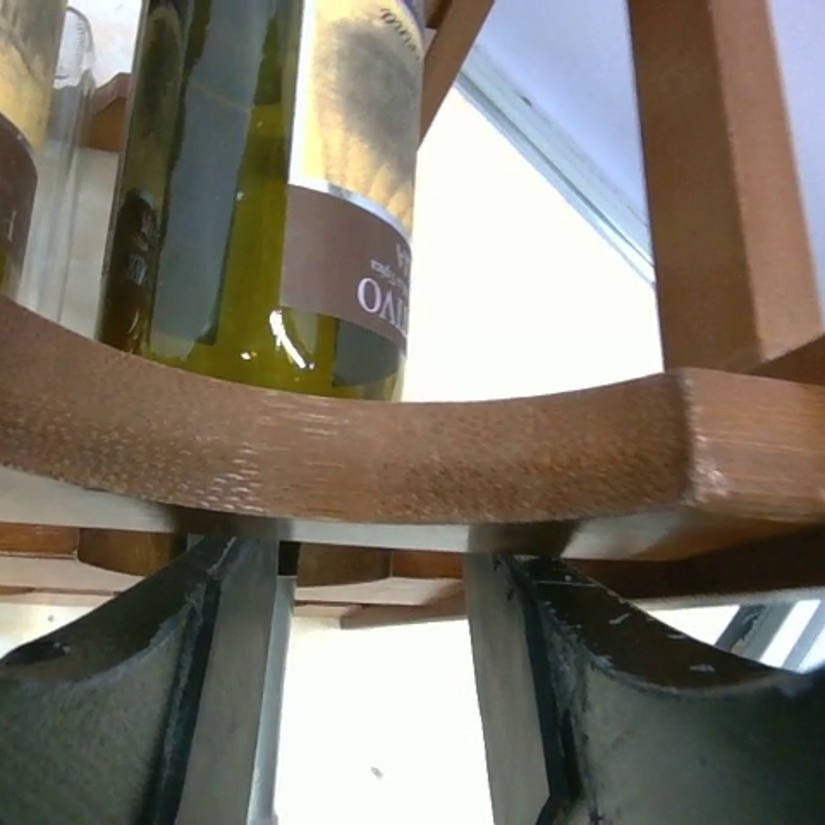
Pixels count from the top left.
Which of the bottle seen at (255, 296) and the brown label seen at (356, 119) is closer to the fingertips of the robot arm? bottle
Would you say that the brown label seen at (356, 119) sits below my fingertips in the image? no
